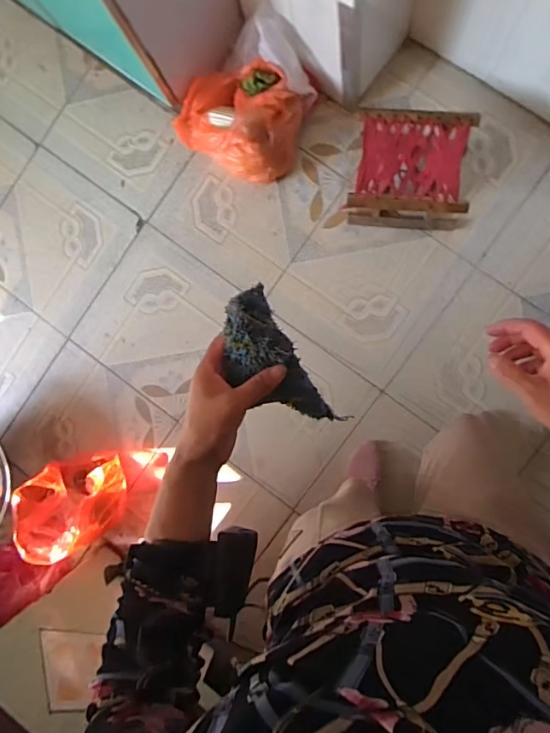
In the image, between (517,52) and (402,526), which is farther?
(517,52)

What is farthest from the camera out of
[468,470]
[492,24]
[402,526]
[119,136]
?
[119,136]

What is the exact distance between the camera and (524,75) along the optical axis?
115.3 cm

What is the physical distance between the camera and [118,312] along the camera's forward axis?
4.495ft

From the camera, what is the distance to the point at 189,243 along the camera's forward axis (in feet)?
4.391

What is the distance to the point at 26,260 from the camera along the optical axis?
54.74 inches

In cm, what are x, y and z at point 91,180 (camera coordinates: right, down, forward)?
(-50.4, -51.1, 135.9)

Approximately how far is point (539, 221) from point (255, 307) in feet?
3.498

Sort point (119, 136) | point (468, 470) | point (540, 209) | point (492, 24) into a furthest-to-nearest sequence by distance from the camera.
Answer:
point (119, 136), point (540, 209), point (492, 24), point (468, 470)

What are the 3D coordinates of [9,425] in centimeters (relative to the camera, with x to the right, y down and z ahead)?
(-76.2, 16.8, 141.8)

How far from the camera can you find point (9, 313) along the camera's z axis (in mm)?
1405

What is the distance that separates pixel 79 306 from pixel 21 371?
0.841 ft

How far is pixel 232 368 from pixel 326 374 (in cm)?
85.4

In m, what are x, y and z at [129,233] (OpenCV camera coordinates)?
(-0.401, -0.366, 1.360)

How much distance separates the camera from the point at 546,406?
1.402ft

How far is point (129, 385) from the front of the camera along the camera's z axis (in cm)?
137.8

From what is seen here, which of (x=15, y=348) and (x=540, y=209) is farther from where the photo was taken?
(x=15, y=348)

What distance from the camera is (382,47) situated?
3.899 feet

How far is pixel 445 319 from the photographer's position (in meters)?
1.259

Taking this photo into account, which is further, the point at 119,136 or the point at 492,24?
the point at 119,136

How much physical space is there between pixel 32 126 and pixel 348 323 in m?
1.036

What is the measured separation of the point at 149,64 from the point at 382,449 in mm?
1040

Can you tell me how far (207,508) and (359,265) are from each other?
983mm
